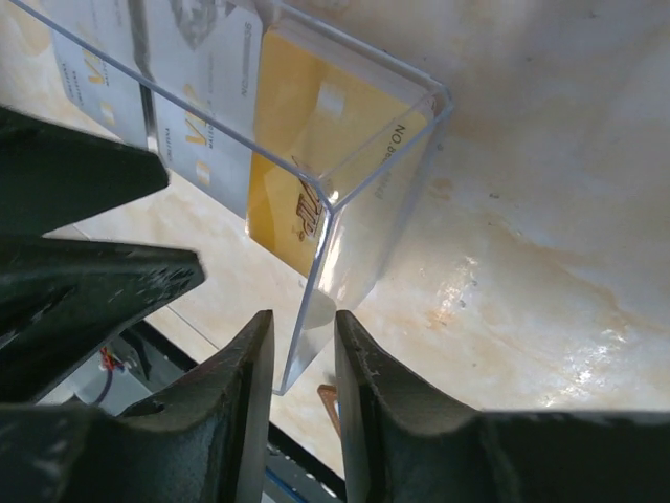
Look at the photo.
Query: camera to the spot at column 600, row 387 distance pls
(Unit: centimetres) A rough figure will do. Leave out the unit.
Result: 15
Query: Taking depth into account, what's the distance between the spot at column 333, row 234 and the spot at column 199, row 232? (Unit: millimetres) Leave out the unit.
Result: 120
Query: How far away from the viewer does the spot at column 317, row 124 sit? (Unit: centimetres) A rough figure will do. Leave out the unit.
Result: 14
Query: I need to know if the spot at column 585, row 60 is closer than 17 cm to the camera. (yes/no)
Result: Yes
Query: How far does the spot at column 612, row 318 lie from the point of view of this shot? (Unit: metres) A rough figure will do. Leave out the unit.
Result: 0.14
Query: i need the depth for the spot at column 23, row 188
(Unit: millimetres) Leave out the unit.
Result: 131
